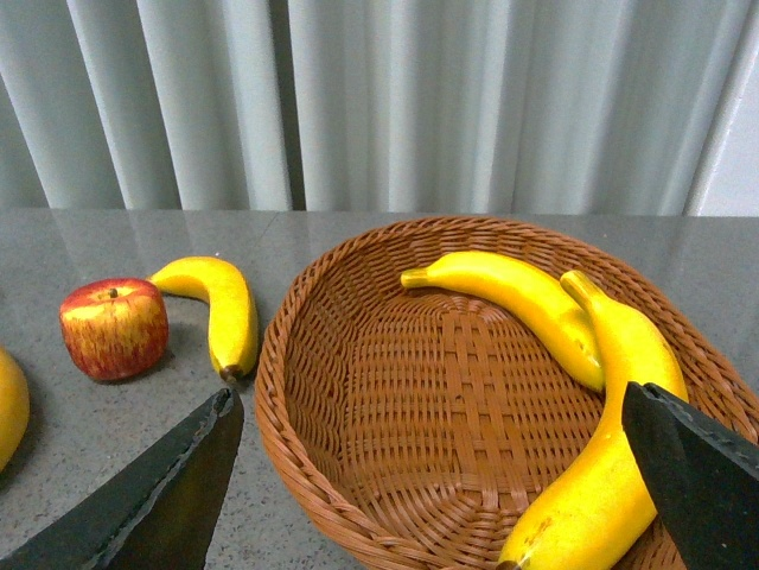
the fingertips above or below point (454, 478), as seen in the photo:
above
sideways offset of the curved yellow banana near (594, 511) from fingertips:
right 0.080 m
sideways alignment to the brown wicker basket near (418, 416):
right 0.015 m
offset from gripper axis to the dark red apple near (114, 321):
left 0.190 m, down 0.109 m
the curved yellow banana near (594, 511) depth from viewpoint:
0.193 m
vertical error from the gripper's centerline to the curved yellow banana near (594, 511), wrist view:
down 0.105 m
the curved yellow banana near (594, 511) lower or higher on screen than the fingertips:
lower
